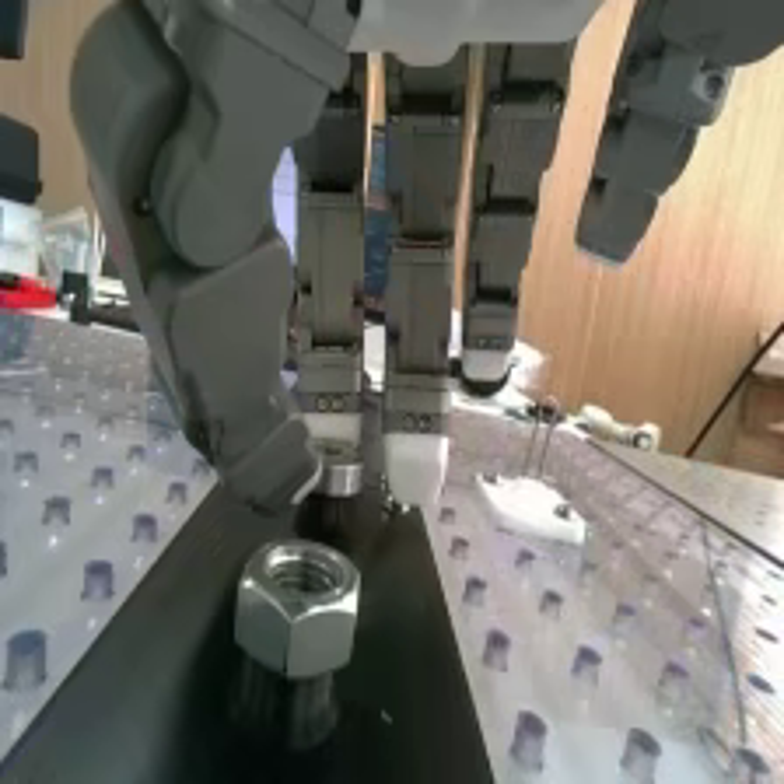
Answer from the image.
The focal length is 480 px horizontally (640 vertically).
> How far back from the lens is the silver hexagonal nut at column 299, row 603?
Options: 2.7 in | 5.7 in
2.7 in
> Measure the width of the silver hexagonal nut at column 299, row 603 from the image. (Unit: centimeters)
1.7 cm.
